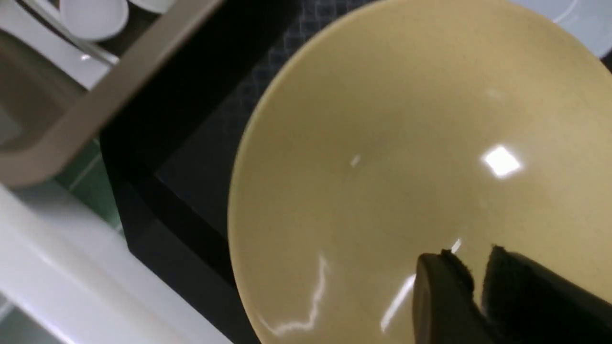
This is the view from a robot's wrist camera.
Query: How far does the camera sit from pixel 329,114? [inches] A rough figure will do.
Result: 10 inches.
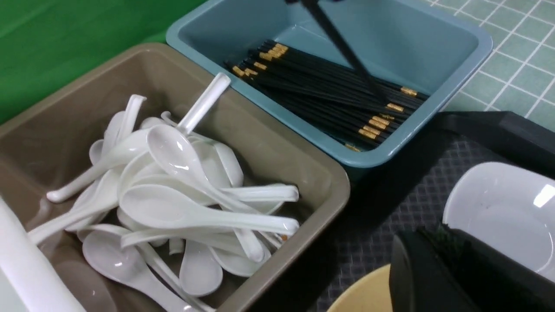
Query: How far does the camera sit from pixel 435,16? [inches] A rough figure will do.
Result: 17 inches.
